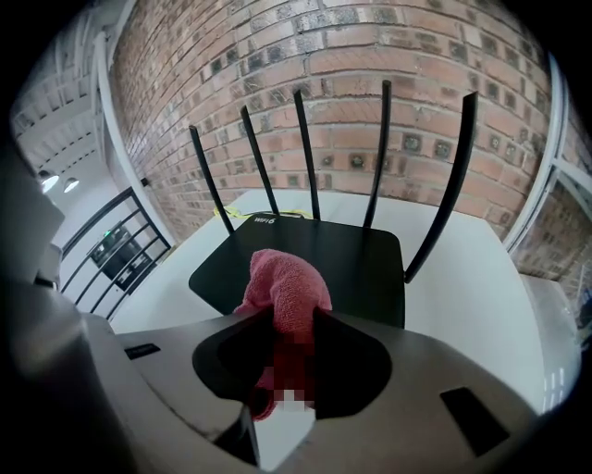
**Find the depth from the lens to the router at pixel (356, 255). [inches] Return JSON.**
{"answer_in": 6.4}

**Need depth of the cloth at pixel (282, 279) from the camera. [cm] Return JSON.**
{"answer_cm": 10.2}

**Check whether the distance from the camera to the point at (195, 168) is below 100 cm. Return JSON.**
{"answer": true}

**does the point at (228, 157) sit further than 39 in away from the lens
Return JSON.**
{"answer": false}

